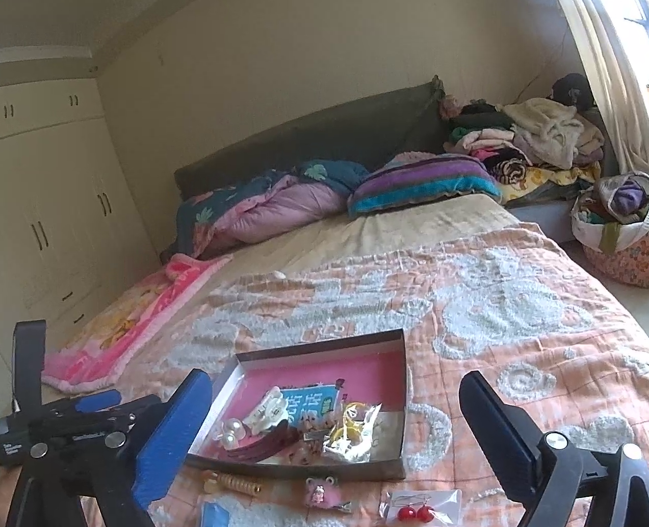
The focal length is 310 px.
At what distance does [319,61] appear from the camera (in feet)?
6.64

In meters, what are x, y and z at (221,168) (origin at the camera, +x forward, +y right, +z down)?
(2.290, -0.806, -0.749)

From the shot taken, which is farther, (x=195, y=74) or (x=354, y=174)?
(x=195, y=74)

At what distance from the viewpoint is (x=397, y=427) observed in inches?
11.93

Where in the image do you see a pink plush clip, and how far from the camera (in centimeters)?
(321, 492), 24.5 centimeters

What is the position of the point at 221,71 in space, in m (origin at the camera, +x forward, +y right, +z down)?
(2.161, -0.864, -1.616)

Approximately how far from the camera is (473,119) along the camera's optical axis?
5.053ft

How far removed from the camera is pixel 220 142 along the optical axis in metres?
2.37

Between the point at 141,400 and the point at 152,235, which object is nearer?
the point at 141,400

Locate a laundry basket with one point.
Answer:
[624,229]

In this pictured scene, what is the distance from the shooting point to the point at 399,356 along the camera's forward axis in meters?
0.44

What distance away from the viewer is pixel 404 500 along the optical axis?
228 millimetres

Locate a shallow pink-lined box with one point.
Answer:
(402,372)

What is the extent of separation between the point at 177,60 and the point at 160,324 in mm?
2538

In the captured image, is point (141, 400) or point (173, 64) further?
point (173, 64)

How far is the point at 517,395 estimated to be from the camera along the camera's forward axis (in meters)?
0.29

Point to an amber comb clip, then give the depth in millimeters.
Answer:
(232,484), 288 millimeters

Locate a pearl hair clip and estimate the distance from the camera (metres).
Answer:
(232, 431), 0.355 metres

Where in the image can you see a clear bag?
[354, 425]

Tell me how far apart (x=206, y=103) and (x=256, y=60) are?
55.2cm

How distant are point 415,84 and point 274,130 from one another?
1095mm

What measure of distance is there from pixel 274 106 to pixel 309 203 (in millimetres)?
1259

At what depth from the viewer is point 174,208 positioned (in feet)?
8.72
